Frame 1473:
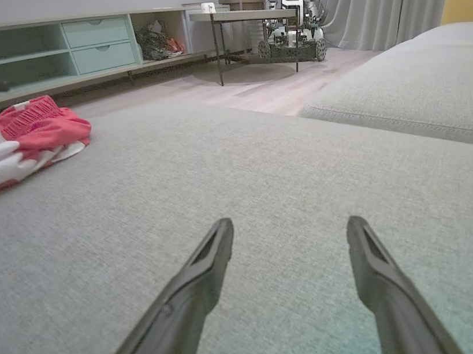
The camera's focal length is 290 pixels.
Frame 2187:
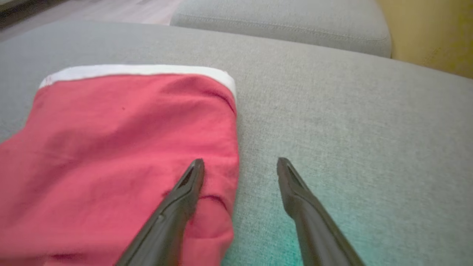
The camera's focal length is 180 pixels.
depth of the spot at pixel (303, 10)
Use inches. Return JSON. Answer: {"answer_in": 15.8}
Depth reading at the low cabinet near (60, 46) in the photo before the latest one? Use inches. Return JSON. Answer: {"answer_in": 77.8}
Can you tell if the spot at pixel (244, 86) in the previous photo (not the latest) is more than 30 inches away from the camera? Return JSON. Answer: {"answer": true}
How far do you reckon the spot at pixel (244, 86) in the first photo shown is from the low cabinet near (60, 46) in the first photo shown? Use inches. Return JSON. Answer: {"answer_in": 45.3}
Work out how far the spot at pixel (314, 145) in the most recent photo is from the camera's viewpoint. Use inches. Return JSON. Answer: {"answer_in": 5.8}
